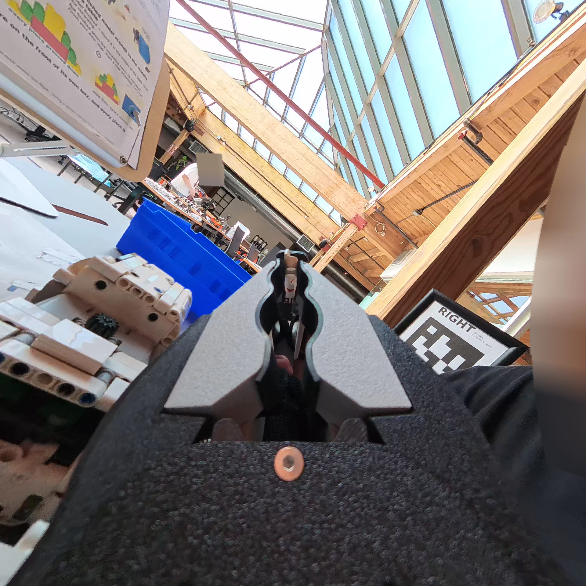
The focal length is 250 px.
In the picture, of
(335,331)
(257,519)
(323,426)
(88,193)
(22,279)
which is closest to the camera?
(257,519)

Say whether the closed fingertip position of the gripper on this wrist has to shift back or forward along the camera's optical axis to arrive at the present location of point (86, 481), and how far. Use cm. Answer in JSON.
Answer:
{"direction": "back", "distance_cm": 10.2}

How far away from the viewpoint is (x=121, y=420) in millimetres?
61

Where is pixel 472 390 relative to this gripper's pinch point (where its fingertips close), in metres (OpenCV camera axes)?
(0.257, 0.155, 0.200)

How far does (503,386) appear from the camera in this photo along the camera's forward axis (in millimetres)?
330

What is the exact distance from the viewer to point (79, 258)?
0.32m

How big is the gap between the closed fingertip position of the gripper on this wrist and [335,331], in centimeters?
7.2

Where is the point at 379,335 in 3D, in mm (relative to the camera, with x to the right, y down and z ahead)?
(31, 15, 87)

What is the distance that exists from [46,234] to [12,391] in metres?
0.32

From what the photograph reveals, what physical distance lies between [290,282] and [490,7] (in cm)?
469.0

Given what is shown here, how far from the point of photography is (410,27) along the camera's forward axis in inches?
152.18

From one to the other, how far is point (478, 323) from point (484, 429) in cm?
40.5

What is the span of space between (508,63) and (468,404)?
4248 millimetres

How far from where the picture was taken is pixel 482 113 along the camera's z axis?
224.0cm

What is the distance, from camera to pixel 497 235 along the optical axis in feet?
2.73

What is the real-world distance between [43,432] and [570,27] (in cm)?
301.0

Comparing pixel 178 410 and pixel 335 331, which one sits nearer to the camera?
pixel 178 410

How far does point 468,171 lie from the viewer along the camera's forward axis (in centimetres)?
315.4

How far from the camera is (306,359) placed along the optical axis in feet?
0.26

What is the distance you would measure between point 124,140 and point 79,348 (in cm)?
41.0

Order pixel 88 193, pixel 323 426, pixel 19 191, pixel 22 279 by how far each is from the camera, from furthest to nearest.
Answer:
pixel 88 193
pixel 19 191
pixel 22 279
pixel 323 426

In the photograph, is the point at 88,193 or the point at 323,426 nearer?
the point at 323,426

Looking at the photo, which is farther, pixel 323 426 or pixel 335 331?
pixel 323 426

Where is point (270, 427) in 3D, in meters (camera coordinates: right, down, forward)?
(-0.012, 0.074, 0.135)

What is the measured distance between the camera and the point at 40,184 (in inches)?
16.93

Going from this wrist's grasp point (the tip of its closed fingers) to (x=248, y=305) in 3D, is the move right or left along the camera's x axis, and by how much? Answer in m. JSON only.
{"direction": "left", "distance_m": 0.018}

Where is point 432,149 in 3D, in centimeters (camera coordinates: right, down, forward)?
(176.5, -181.9, 312.1)
